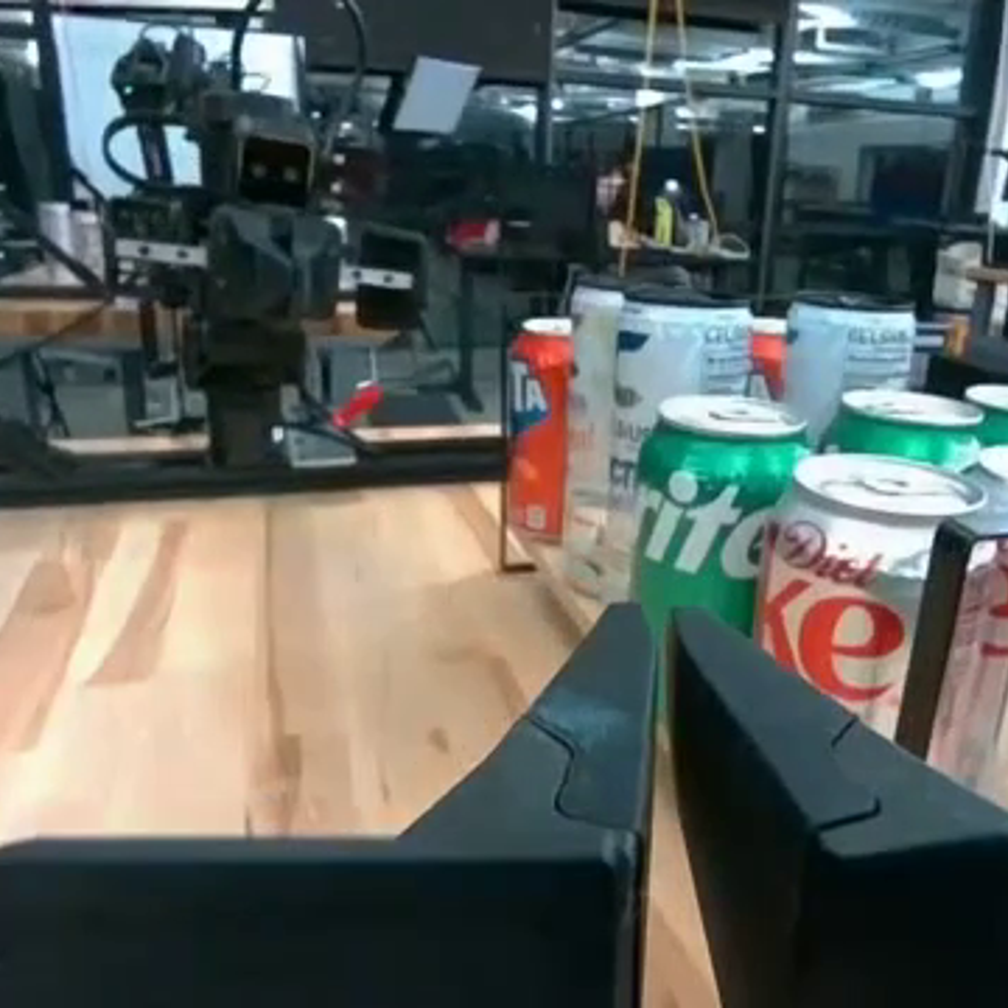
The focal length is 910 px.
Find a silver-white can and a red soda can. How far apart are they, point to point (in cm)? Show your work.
Silver-white can: pixel (849, 331), depth ≈ 38.4 cm
Red soda can: pixel (544, 345), depth ≈ 49.7 cm
Offset across the image ≈ 13.5 cm
Depth offset = 49.7 - 38.4 = 11.3 cm
Total distance = √(offset across the image² + depth offset²) = √(13.5² + 11.3²) = 17.6 cm
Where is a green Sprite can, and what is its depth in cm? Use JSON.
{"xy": [723, 449], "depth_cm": 30.5}
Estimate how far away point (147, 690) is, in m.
0.427
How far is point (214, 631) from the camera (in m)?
0.481
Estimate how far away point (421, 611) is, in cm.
51.8
